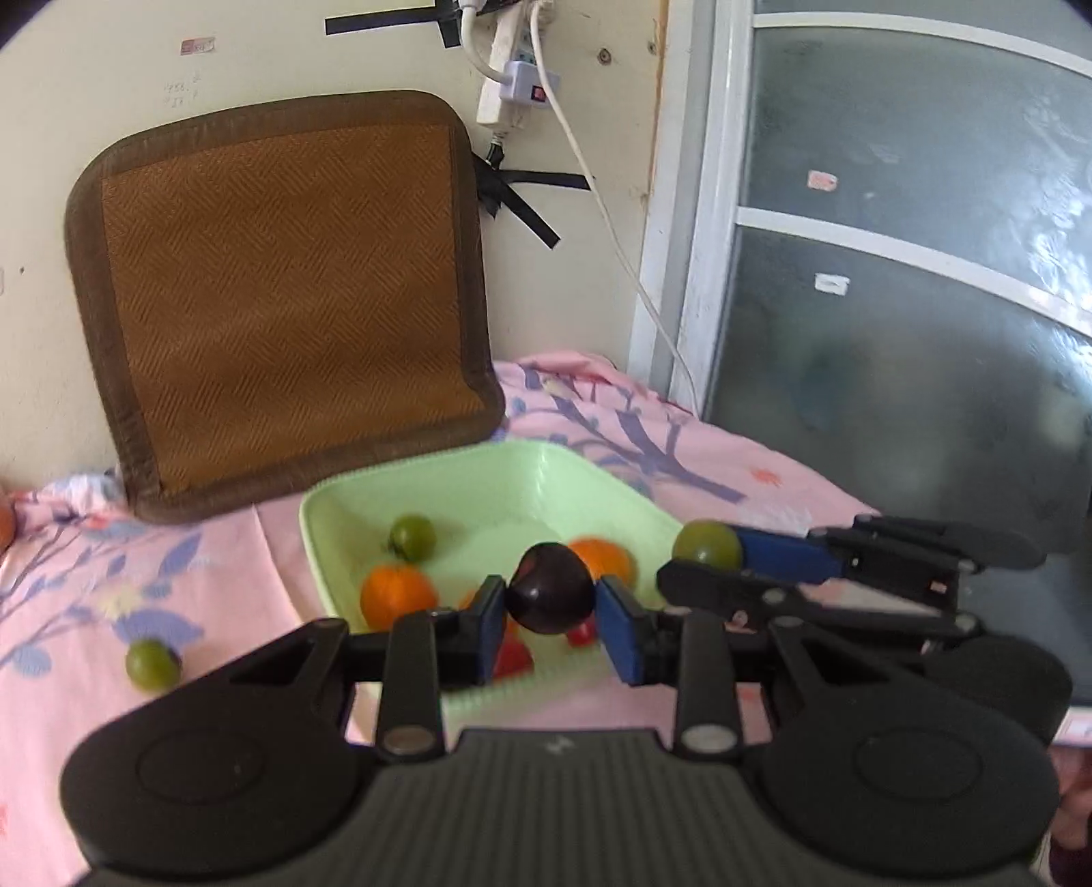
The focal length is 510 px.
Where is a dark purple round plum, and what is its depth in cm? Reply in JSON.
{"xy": [551, 589], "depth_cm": 13.8}
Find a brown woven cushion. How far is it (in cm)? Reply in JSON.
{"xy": [278, 269], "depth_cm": 34.8}
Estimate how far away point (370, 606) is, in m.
0.209
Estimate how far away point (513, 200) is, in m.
0.474
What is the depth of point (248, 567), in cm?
26.1
